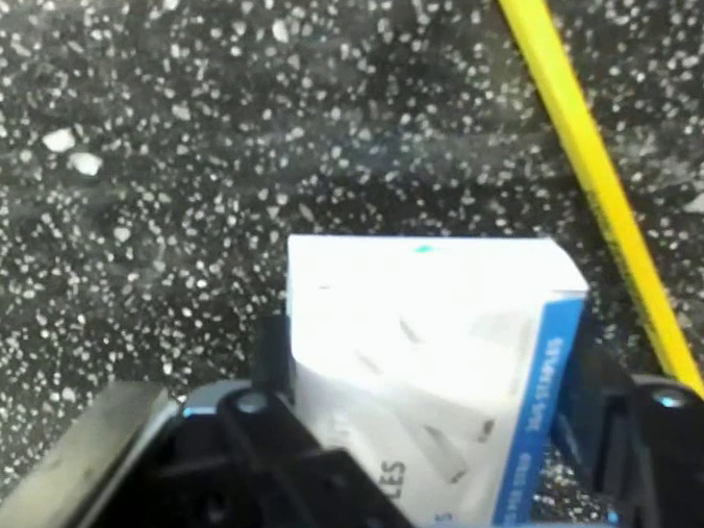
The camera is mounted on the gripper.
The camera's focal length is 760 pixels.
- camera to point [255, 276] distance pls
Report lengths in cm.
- 18.1 cm
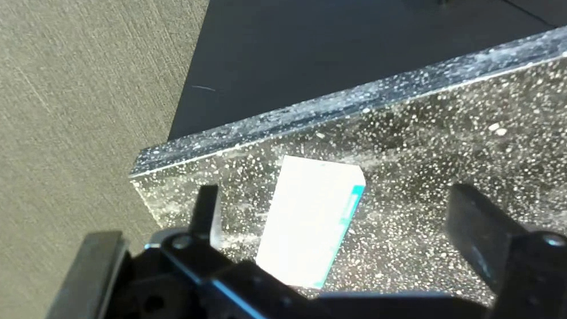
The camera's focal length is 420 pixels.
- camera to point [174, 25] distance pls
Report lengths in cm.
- 106.1 cm
